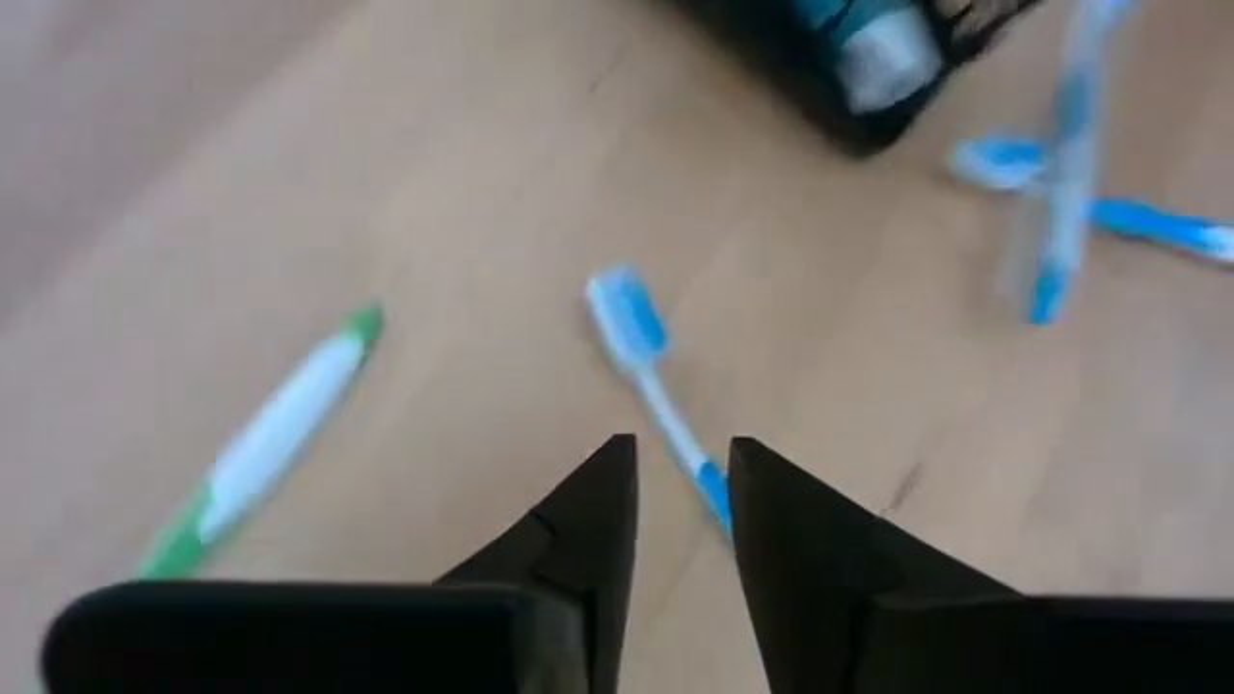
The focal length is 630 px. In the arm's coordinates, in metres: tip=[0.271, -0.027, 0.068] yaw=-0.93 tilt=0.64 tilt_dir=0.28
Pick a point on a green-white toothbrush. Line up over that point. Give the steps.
Green-white toothbrush: pixel (270, 442)
Going straight down, the gripper lands at: (588, 480)
Gap right in the image ≈ -0.088 m
Gap up in the image ≈ 0.009 m
Image right, in the arm's axes = (cos(yaw), sin(yaw)) = (cos(-0.93), sin(-0.93)) = (0.598, -0.802)
Image up, in the arm's axes = (-sin(yaw), cos(yaw)) = (0.802, 0.598)
Move = gap right × image right + gap up × image up = -0.088 × (0.598, -0.802) + 0.009 × (0.802, 0.598) = (-0.045, 0.076) m
Goal = tip + move = (0.271, -0.027) + (-0.045, 0.076) = (0.226, 0.049) m
Distance to move = √((-0.045)² + 0.076²) = 0.088 m
Lined up to begin with (within 0.02 m)? 0.088 ≥ 0.02, so no
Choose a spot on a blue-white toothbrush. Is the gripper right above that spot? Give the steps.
Blue-white toothbrush: pixel (656, 394)
Going straight down, the gripper lands at: (588, 480)
Gap right in the image ≈ 0.021 m
Gap up in the image ≈ 0.027 m
Image right, in the arm's axes = (cos(yaw), sin(yaw)) = (cos(-0.93), sin(-0.93)) = (0.598, -0.802)
Image up, in the arm's axes = (-sin(yaw), cos(yaw)) = (0.802, 0.598)
Move = gap right × image right + gap up × image up = 0.021 × (0.598, -0.802) + 0.027 × (0.802, 0.598) = (0.034, -0.001) m
Goal = tip + move = (0.271, -0.027) + (0.034, -0.001) = (0.305, -0.028) m
Distance to move = √(0.034² + (-0.001)²) = 0.034 m
Lined up (within 0.02 m)? 0.034 ≥ 0.02, so no
